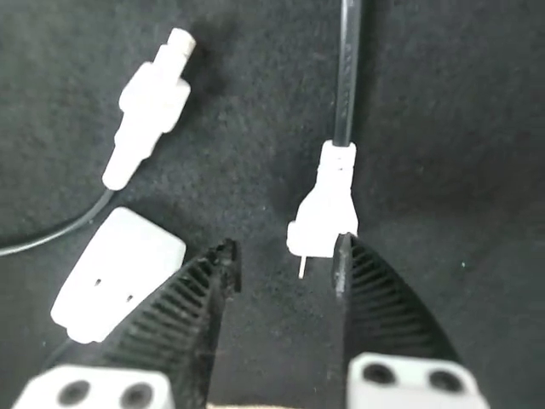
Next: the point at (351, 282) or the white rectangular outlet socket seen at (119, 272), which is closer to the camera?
the point at (351, 282)
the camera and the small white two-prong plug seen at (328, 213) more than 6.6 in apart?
no
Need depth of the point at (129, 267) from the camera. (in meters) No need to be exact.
0.13 m
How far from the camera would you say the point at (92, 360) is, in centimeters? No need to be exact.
8 cm
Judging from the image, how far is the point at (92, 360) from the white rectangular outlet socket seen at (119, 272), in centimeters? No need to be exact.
5 cm
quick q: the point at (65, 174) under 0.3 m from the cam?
yes
